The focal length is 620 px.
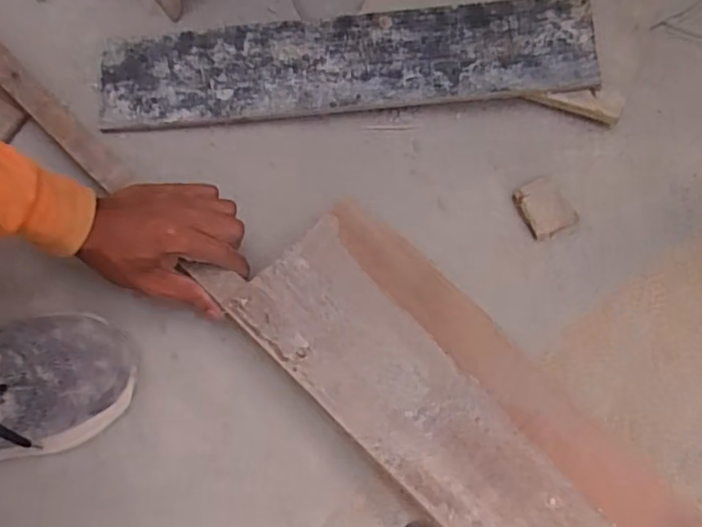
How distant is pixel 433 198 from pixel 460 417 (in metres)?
0.220

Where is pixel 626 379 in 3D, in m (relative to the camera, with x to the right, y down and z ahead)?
(0.247, 0.104, 0.536)

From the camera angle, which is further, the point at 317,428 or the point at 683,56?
the point at 683,56

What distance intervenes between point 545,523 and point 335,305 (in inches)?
9.11

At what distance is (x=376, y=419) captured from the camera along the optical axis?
1.555 ft

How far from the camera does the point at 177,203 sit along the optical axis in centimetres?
50.1

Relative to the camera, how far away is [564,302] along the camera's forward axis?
56.2cm

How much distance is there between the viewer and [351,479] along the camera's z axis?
52.1 centimetres

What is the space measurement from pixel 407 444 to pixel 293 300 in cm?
14.6

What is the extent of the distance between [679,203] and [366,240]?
31.5 centimetres

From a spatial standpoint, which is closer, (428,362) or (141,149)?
(428,362)

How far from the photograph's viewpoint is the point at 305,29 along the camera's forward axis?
0.628 m

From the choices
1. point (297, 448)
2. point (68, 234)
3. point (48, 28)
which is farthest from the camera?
point (48, 28)

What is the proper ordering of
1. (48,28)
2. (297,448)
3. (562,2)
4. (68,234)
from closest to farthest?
(68,234)
(297,448)
(562,2)
(48,28)

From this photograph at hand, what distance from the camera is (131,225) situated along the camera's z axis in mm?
491

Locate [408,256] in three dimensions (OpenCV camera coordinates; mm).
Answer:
(49, -5, 515)

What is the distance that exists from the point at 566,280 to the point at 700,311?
0.421 feet

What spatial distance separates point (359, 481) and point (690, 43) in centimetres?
54.5

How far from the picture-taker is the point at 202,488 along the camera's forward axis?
1.735ft

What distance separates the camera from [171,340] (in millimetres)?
575

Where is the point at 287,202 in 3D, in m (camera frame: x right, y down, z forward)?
(-0.059, -0.058, 0.603)

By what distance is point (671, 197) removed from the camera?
58.6cm

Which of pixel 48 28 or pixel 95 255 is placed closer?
pixel 95 255
